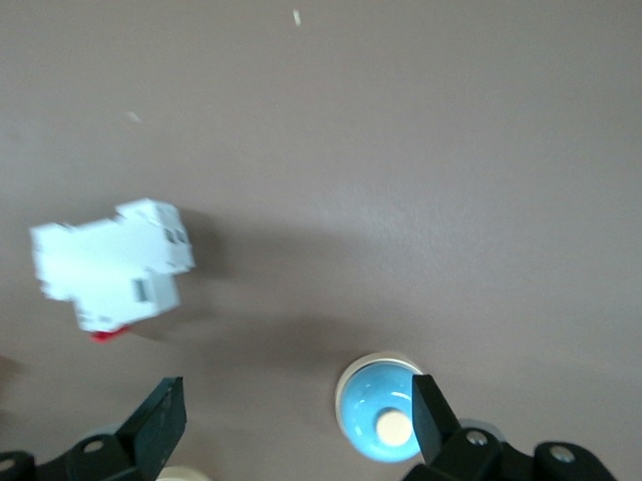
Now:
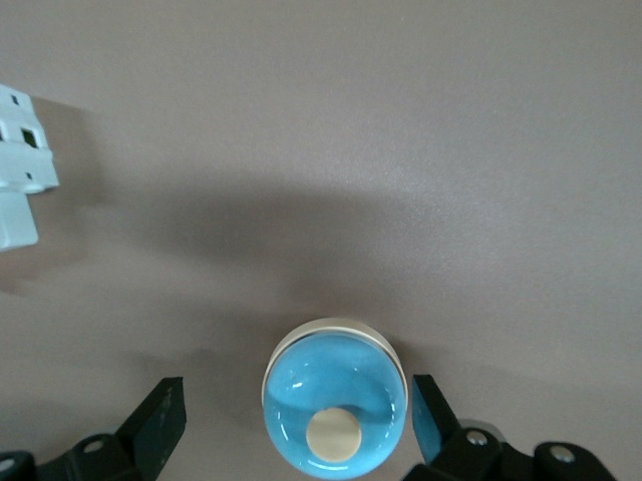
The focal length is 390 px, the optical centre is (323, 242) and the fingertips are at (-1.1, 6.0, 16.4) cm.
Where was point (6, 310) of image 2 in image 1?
[153, 353]
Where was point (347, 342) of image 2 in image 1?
[394, 368]
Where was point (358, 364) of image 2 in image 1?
[403, 382]
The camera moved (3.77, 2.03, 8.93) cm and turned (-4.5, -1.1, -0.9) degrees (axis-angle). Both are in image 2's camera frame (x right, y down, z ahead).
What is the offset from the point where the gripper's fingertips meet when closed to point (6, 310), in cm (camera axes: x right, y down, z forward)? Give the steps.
Same point in image 1: (153, 353)
Lens distortion: small
Without the rotation = (153, 353) rotated by (4.5, 1.1, 0.9) degrees = (163, 317)
Parallax in x = 163 - 6 = 157 px
Pixels from centre = 163 - 323 = -160 px
Depth = (focal length · move right - pixels from centre · move ahead) / parallax = (390 · 3.77 - (-160) · 8.93) / 157 = (1470.3 - (-1428.8)) / 157 = 2899.1 / 157 = 18.5 cm
Right of the camera ≈ -15.2 cm
Down from the camera ≈ 3.3 cm
From the fingertips = (right, down, depth) - fingertips = (-15.2, 3.3, 18.5) - (-1.1, 6.0, 16.4) = (-14.1, -2.7, 2.1) cm
Would the fingertips close on that exact spot? no
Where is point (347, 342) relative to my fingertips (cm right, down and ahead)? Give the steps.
Same point in image 1: (394, 368)
Lens distortion: small
Without the rotation = (394, 368) rotated by (4.5, 1.1, 0.9) degrees = (398, 336)
Parallax in x = 398 - 347 = 51 px
Pixels from centre = 398 - 323 = 75 px
Depth = (focal length · move right - pixels from centre · move ahead) / parallax = (390 · 3.77 - 75 · 8.93) / 51 = (1470.3 - 669.75) / 51 = 800.55 / 51 = 15.7 cm
Right of the camera = (x - centre x) · depth / focal length = (347 - 323) · 15.7 / 390 = 1.0 cm
Down from the camera = (y - centre y) · depth / focal length = (342 - 242) · 15.7 / 390 = 4.0 cm
From the fingertips = (right, down, depth) - fingertips = (1.0, 4.0, 15.7) - (-1.1, 6.0, 16.4) = (2.1, -2.0, -0.7) cm
Would the fingertips close on that exact spot? no
